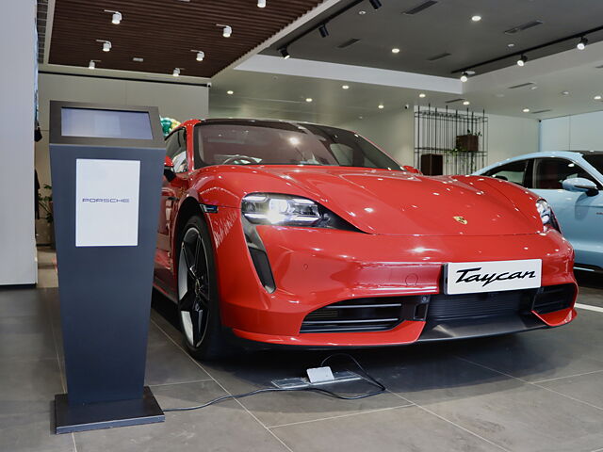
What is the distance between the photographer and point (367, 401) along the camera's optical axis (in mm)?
2125

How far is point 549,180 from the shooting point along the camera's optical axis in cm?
524

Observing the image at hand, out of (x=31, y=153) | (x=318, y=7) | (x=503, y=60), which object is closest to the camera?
(x=31, y=153)

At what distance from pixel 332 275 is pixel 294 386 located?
494 millimetres

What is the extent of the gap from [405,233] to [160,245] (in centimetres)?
165

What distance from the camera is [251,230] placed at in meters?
2.21

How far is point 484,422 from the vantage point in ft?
6.36

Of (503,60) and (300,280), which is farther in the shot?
(503,60)

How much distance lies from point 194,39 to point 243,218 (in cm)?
694

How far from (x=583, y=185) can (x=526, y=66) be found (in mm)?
8193

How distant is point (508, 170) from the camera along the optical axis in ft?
18.5

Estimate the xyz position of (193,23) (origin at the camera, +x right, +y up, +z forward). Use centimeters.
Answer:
(-141, 266, 770)

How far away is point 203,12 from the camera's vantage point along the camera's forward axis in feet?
23.8

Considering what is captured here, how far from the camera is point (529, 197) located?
9.21ft

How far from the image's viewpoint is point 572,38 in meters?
10.5

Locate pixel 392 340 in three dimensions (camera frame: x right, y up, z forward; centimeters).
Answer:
(33, -42, 215)

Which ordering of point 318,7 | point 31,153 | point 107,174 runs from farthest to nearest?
point 318,7
point 31,153
point 107,174

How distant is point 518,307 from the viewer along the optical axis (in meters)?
2.43

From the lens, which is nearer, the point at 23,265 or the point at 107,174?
the point at 107,174

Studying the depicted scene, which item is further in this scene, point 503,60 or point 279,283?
point 503,60

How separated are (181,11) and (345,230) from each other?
5.92 metres

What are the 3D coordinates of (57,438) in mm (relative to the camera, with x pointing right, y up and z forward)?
(-736, -642, 1780)

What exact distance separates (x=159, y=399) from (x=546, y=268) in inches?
63.5
